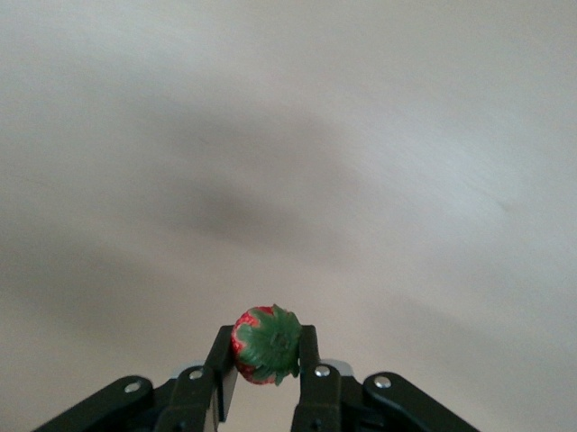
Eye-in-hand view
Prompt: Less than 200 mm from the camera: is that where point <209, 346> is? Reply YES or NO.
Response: NO

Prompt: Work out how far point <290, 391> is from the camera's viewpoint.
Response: The distance from the camera to point <290, 391> is 318 mm.

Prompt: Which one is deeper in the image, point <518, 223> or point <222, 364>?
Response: Of the pair point <222, 364> and point <518, 223>, the one farther out is point <518, 223>.

